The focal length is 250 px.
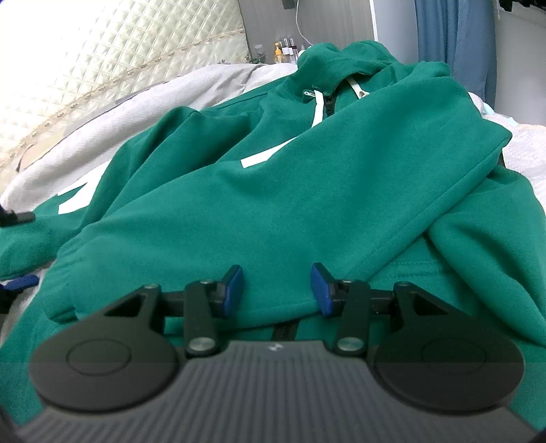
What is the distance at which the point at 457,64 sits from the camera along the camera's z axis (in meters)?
0.800

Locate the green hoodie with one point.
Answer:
[273, 190]

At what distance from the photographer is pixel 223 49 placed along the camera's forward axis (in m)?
0.898

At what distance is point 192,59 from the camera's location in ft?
2.725

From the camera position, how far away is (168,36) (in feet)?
2.354

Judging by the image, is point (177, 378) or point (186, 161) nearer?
point (177, 378)

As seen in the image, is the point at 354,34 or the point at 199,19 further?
the point at 354,34

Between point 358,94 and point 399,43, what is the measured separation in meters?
1.289

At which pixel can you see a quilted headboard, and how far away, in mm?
(85, 61), 554 mm

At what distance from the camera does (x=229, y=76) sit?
1.830 feet

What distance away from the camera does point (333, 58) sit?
1.218ft

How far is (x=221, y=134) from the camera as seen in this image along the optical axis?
28.1 centimetres

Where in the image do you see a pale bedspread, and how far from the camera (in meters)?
(102, 129), 0.429 meters

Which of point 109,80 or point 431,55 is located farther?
point 431,55

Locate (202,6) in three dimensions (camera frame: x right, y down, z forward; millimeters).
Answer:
(-303, -848, 740)

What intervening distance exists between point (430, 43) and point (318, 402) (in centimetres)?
213.0

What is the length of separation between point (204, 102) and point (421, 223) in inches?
21.37

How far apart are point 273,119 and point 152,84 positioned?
2.443 feet

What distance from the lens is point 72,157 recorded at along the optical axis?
39.0 centimetres

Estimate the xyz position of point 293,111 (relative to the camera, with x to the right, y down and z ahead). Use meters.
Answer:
(0.025, -0.154, 0.359)
